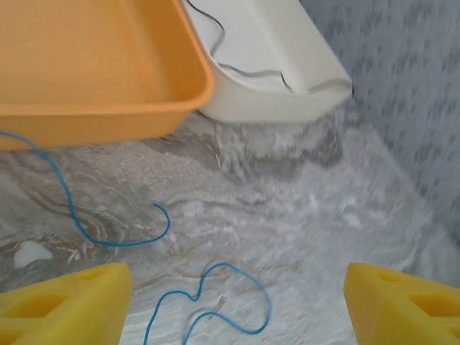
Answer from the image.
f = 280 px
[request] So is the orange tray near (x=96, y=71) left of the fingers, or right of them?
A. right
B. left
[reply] B
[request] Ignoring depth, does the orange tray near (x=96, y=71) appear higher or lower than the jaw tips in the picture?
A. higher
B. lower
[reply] A
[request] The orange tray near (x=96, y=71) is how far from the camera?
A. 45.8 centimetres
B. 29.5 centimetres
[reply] B
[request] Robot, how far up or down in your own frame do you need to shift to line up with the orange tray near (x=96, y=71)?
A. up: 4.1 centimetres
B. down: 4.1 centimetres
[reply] A
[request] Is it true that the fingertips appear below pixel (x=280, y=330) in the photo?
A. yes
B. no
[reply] B
